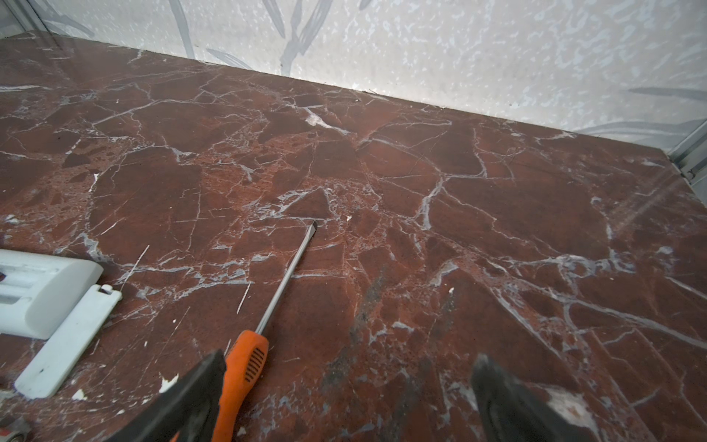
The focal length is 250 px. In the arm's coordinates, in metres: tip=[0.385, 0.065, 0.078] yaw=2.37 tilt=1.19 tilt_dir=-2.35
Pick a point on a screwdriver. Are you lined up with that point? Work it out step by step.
Screwdriver: pixel (246, 356)
Going straight down, the gripper lands at: (338, 399)
Gap right in the image ≈ -0.054 m
Gap up in the image ≈ 0.016 m
Image right, in the arm's axes = (cos(yaw), sin(yaw)) = (cos(2.37), sin(2.37)) = (-0.717, 0.697)
Image up, in the arm's axes = (-sin(yaw), cos(yaw)) = (-0.697, -0.717)
Move = gap right × image right + gap up × image up = -0.054 × (-0.717, 0.697) + 0.016 × (-0.697, -0.717) = (0.028, -0.049) m
Goal = tip + move = (0.385, 0.065) + (0.028, -0.049) = (0.413, 0.016) m
Length of the move = √(0.028² + (-0.049)²) = 0.056 m
Lined up (within 0.02 m)? 0.056 ≥ 0.02, so no
